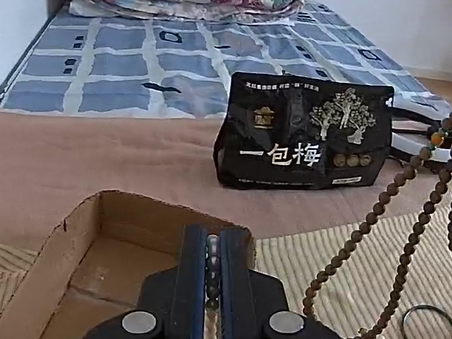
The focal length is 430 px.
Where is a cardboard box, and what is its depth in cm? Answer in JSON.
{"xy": [87, 275], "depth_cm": 38.6}
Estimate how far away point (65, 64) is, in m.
0.889
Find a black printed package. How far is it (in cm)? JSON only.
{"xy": [290, 129], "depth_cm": 54.0}
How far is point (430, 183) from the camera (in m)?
0.614
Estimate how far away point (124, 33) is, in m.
1.082
